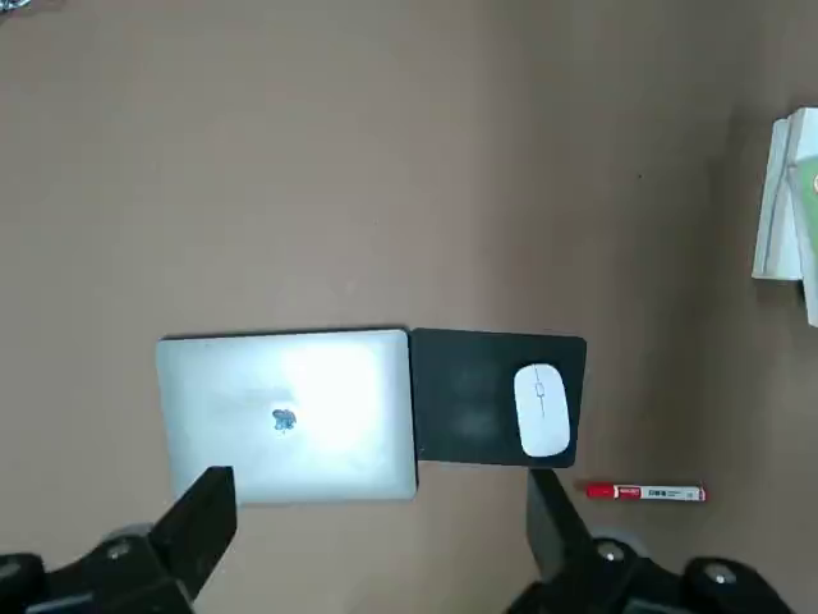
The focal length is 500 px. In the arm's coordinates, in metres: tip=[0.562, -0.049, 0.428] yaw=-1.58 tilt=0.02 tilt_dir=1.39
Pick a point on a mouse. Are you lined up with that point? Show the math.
Mouse: pixel (541, 407)
Spot straight below the gripper: (416, 311)
Gap right in the picture ≈ 0.143 m
Gap up in the picture ≈ -0.109 m
Picture right, in the arm's axes = (cos(yaw), sin(yaw)) = (cos(-1.58), sin(-1.58)) = (-0.009, -1.000)
Picture up, in the arm's axes = (-sin(yaw), cos(yaw)) = (1.000, -0.009)
Move = gap right × picture right + gap up × picture up = 0.143 × (-0.009, -1.000) + (-0.109) × (1.000, -0.009) = (-0.110, -0.142) m
Goal = tip + move = (0.562, -0.049) + (-0.110, -0.142) = (0.452, -0.191) m
Distance to move = √((-0.110)² + (-0.142)²) = 0.180 m
Lined up (within 0.02 m)? 0.180 ≥ 0.02, so no
